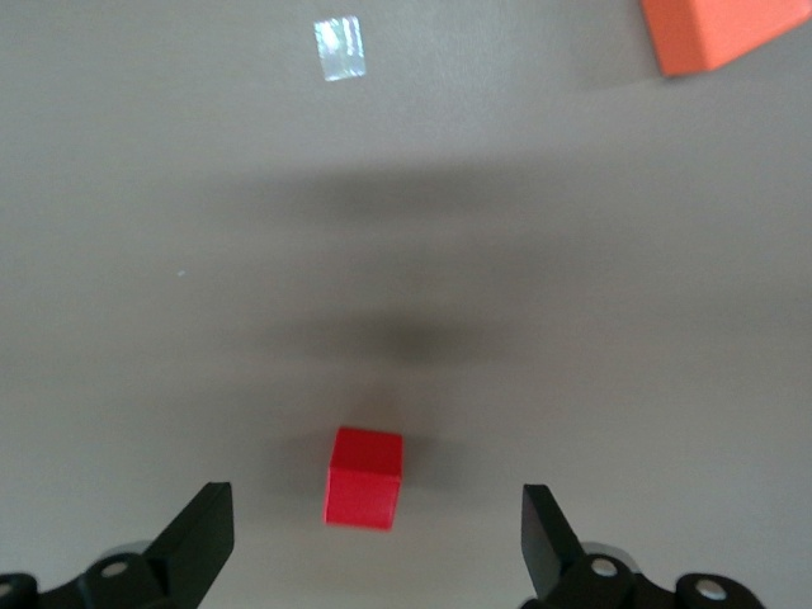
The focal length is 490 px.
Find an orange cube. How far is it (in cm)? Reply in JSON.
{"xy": [700, 34], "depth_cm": 23.1}
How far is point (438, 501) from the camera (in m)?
0.39
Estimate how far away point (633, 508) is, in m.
0.40
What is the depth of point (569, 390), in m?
0.35
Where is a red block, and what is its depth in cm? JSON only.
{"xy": [364, 476], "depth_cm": 32.5}
